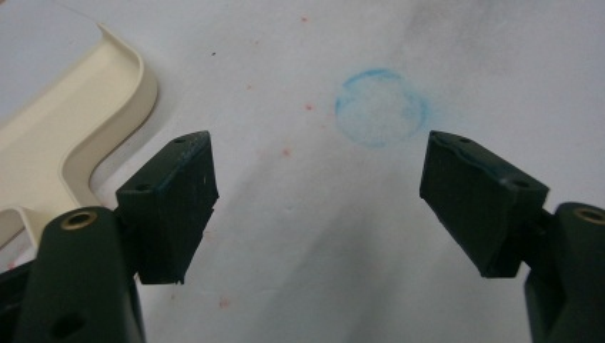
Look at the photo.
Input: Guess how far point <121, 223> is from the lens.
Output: 7.5 centimeters
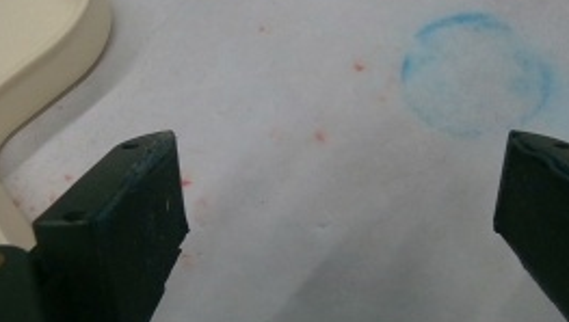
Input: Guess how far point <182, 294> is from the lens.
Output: 13.4 centimeters
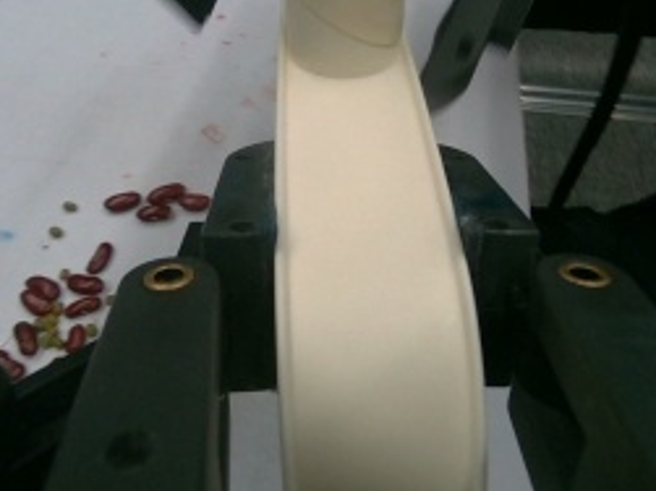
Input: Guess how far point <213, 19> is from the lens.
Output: 34.0 centimeters
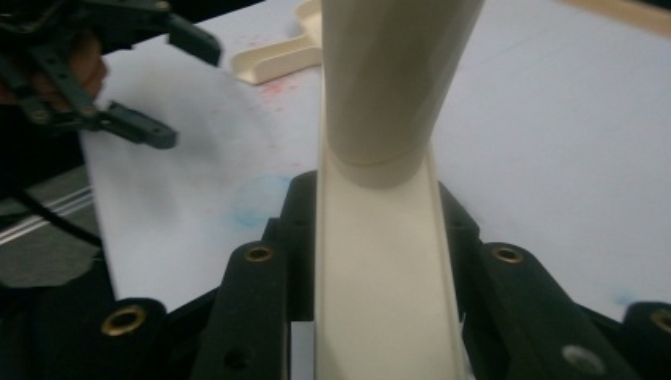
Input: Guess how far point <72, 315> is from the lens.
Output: 25.3 centimeters
